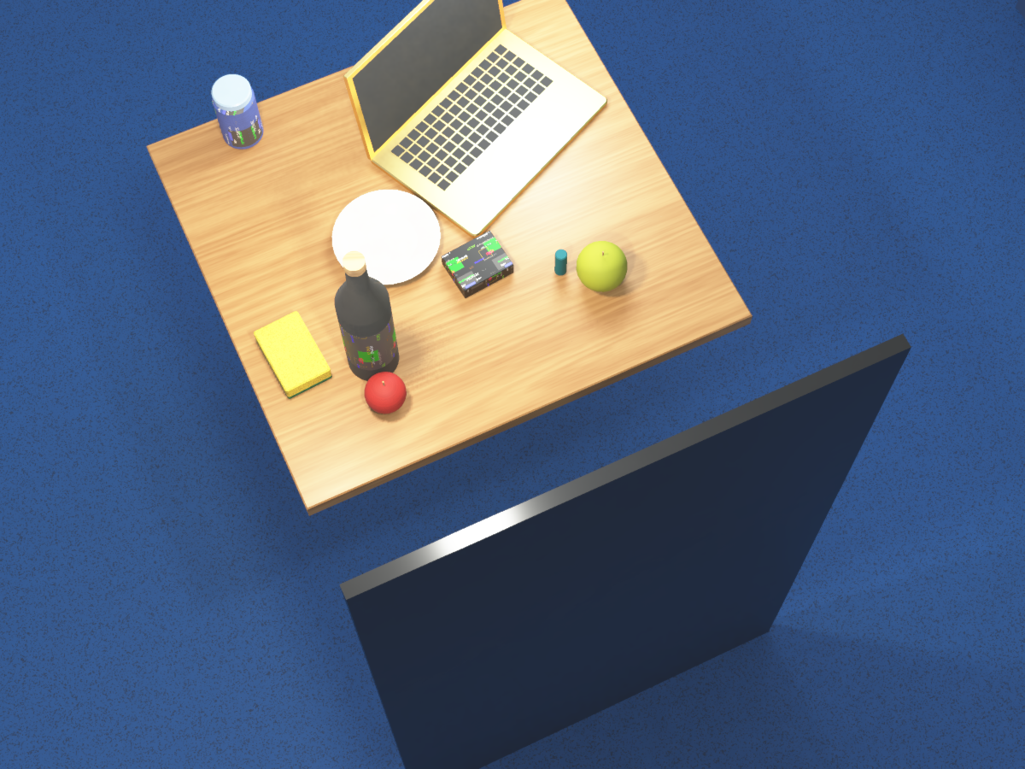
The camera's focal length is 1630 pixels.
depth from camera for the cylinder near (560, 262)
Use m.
2.42m
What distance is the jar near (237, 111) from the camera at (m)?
2.46m
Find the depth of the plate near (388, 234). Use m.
2.49m
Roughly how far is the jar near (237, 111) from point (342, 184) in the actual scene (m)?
0.20m
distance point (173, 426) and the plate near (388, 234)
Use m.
1.01m
